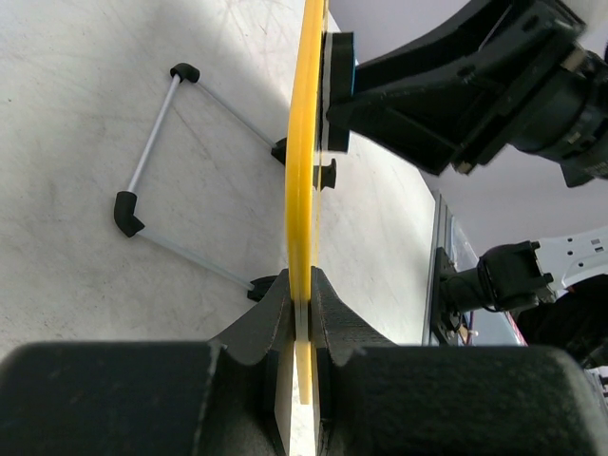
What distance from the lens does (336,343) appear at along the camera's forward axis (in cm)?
7.6

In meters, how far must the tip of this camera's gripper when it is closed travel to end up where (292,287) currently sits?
0.040

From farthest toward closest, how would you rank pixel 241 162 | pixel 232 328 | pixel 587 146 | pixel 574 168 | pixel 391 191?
pixel 391 191 → pixel 241 162 → pixel 574 168 → pixel 587 146 → pixel 232 328

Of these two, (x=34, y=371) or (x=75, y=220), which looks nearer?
(x=34, y=371)

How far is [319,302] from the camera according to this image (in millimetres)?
104

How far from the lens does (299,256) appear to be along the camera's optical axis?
3.91 inches

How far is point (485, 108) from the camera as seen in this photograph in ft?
0.689

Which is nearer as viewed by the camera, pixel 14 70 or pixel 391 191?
pixel 14 70

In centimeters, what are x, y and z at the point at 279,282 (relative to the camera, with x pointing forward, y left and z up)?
(12.4, 0.9, -1.6)

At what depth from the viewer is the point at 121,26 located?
25.9cm

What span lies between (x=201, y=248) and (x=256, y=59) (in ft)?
0.780

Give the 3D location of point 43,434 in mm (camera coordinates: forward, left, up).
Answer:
(29, 20, -16)

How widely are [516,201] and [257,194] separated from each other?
0.679m

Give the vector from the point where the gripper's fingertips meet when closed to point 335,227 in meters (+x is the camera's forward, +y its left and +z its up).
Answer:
(0.258, -0.033, 0.024)

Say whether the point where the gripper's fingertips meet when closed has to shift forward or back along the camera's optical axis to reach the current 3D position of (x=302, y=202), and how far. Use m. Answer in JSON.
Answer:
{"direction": "back", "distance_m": 0.059}

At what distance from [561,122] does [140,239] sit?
0.256m

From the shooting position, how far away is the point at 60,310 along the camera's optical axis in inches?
6.70

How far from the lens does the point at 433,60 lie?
23.8cm

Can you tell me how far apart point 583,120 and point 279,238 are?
0.738ft

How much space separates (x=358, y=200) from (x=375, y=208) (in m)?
0.049

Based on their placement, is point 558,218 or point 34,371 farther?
point 558,218

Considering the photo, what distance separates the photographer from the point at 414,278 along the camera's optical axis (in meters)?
0.545

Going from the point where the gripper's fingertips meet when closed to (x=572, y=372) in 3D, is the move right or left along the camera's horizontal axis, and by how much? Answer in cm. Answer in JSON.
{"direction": "right", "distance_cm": 2.4}

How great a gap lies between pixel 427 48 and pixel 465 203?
653 millimetres

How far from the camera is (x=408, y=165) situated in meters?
0.727

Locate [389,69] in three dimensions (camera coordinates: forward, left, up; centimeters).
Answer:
(24.3, -5.4, 10.7)

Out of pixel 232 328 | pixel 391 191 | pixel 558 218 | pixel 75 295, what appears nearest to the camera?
pixel 232 328
